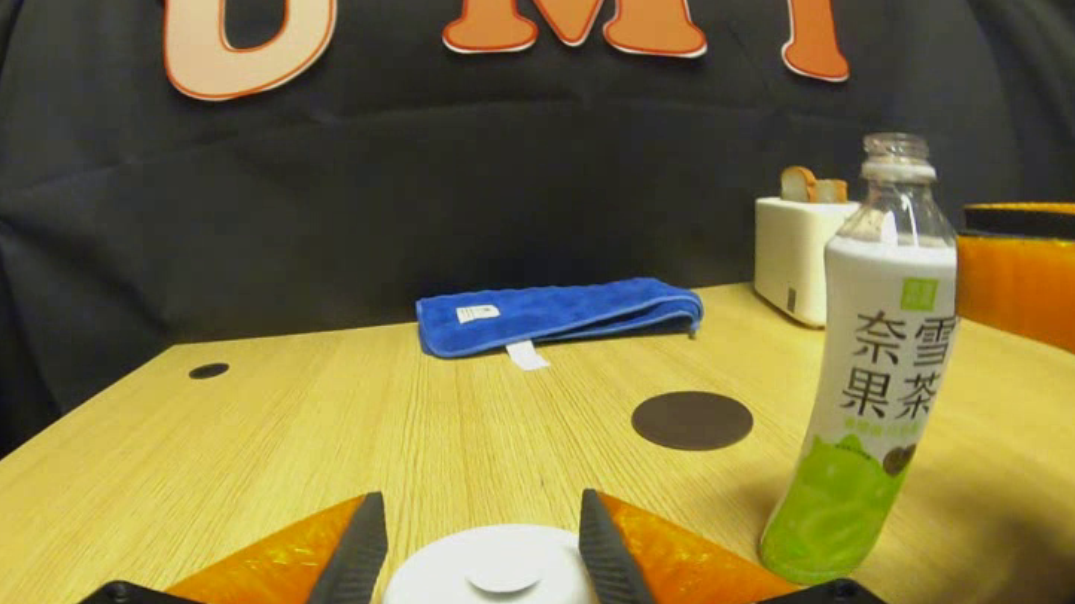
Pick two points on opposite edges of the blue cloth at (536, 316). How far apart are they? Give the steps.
Actual span ≈ 35.9 cm
Edge pixels: (420, 329), (698, 298)
Span in the image = √((698 - 420)² + (329 - 298)²) = 280 px
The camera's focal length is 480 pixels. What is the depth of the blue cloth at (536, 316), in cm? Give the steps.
Distance = focal length · actual span / span in the image = 480 · 35.9 / 280 = 61.5 cm
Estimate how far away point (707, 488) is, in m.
0.26
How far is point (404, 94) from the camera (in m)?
0.57
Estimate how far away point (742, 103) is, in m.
0.54
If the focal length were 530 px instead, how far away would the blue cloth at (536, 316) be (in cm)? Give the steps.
Distance = focal length · actual span / span in the image = 530 · 35.9 / 280 = 68.0 cm
